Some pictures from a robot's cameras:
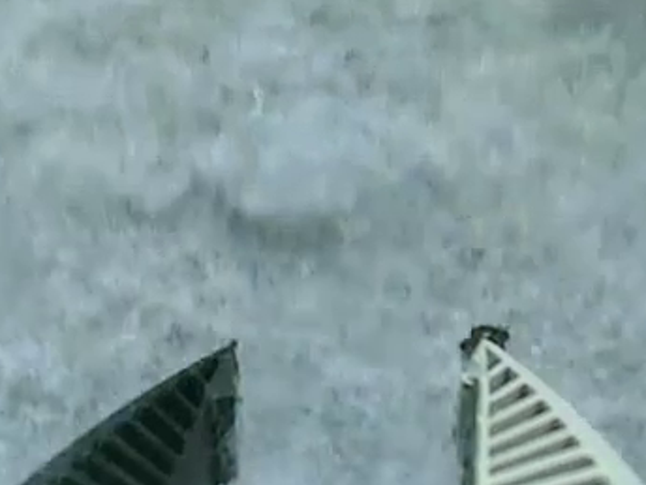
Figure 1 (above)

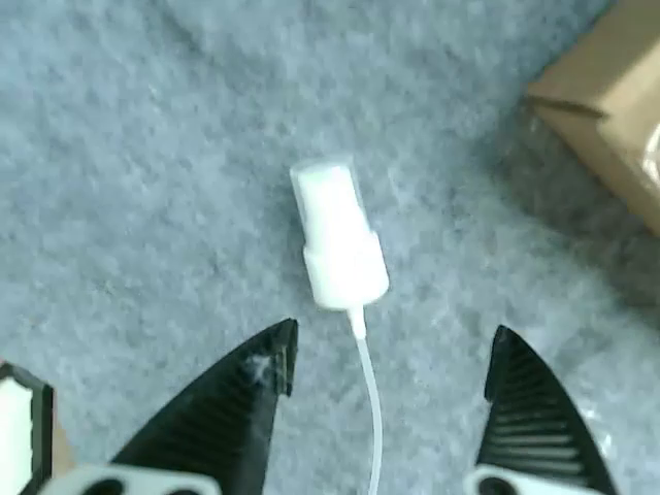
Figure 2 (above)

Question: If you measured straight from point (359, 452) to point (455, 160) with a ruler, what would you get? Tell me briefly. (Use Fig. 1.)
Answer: Looks like 52 mm.

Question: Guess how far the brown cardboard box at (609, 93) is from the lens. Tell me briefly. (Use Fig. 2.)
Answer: 87 mm or so.

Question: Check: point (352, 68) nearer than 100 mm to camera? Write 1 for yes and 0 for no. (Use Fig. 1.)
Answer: 0

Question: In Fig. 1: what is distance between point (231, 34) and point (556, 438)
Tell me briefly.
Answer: Close to 92 mm.

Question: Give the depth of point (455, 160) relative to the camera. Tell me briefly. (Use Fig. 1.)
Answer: It's about 149 mm away.

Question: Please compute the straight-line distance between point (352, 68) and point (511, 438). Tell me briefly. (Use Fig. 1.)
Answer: My estimate is 75 mm.

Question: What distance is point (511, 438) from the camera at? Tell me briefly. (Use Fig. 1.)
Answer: 108 mm from the camera.

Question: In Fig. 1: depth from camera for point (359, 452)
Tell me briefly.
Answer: 140 mm.

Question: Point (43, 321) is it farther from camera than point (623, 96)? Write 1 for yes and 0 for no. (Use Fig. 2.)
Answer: 1

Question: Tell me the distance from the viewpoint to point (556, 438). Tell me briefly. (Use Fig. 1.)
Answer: Maybe 106 mm.

